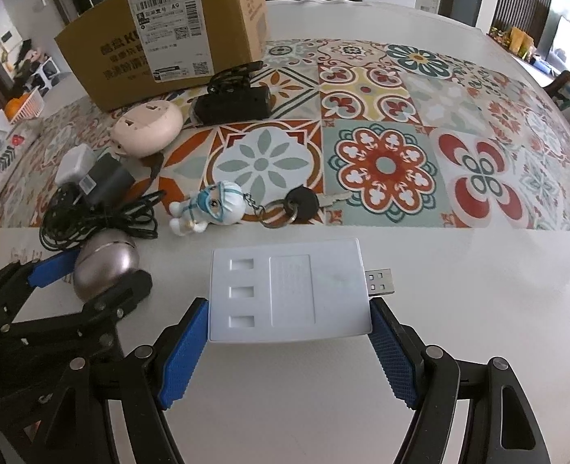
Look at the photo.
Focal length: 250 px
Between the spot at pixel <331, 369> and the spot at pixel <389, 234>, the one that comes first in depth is the spot at pixel <331, 369>.
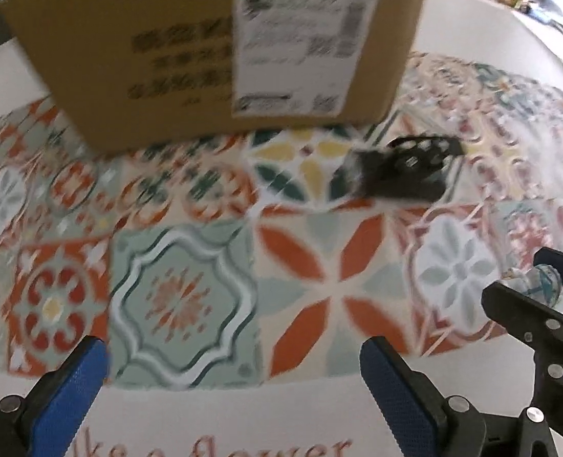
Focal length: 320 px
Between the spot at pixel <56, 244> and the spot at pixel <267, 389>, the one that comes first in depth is the spot at pixel <267, 389>.
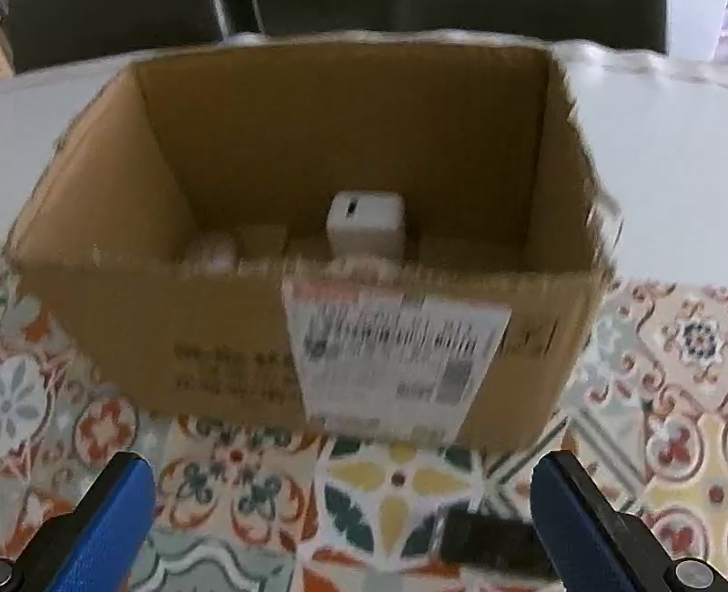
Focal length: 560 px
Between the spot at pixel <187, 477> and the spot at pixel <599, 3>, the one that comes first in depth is the spot at pixel <187, 477>.
